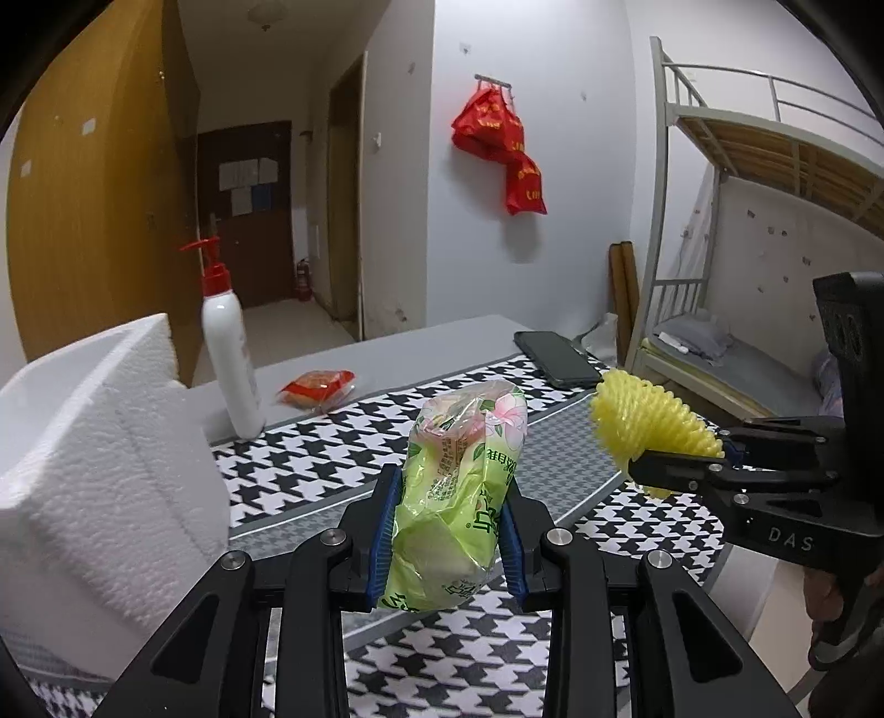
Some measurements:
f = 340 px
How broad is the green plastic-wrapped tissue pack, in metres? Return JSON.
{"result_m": 0.029}
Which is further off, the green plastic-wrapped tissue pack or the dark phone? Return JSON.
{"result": "dark phone"}
